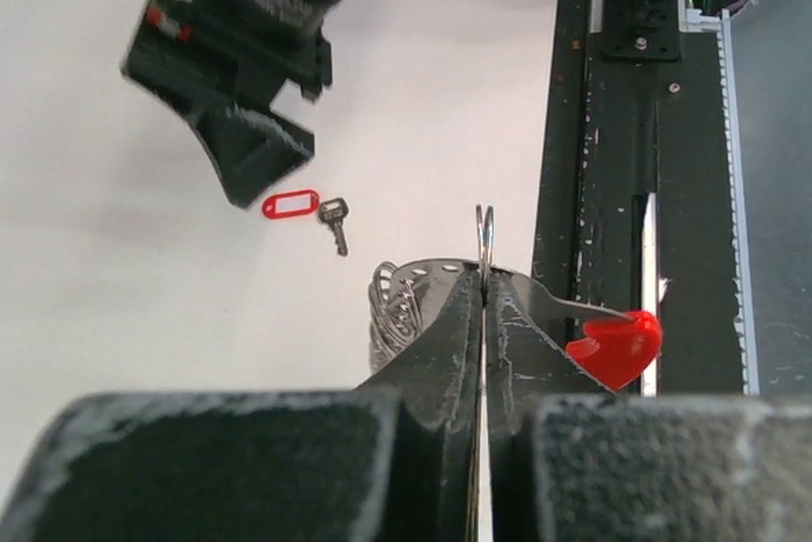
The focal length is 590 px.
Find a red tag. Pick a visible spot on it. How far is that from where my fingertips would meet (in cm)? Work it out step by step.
Where the fingertips would meet: at (485, 285), depth ≈ 14.9 cm
Red tag: at (295, 204), depth ≈ 49.3 cm
Forward = object depth - fingertip depth = 49.3 - 14.9 = 34.4 cm
Right of the fingertips ≈ -16.1 cm
Down from the fingertips ≈ -2.6 cm
Distance = √(forward² + right² + down²) = √(34.4² + (-16.1)² + (-2.6)²) = 38.1 cm
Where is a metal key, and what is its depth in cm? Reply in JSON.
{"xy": [331, 211], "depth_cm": 48.7}
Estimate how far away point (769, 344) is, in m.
0.417
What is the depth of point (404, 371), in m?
0.086
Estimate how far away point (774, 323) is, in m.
0.424
